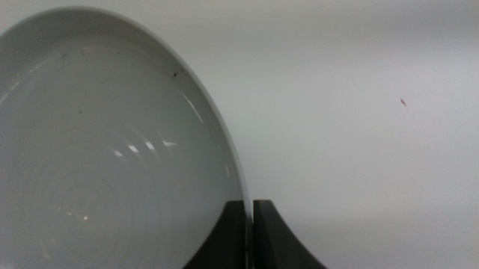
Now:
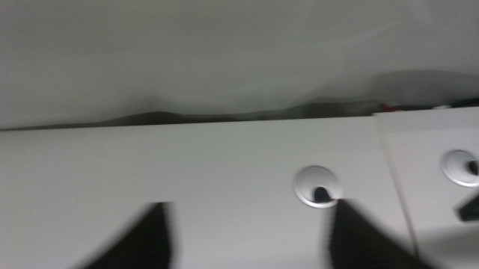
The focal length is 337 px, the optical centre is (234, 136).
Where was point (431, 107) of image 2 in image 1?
out of view
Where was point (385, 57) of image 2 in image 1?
out of view
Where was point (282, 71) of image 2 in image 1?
out of view
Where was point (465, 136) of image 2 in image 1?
out of view
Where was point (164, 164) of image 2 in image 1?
out of view
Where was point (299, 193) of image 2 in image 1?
out of view
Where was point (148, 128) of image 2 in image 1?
out of view
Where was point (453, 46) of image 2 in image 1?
out of view
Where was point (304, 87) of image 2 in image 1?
out of view
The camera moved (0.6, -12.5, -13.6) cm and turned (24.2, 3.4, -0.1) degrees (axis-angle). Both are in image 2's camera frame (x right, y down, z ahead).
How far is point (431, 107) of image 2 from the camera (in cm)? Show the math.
Match in image 1: out of view, so can't triangulate
Estimated depth ≈ 54.3 cm
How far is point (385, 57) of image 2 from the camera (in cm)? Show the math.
Match in image 1: out of view, so can't triangulate
Estimated depth ≈ 44.9 cm
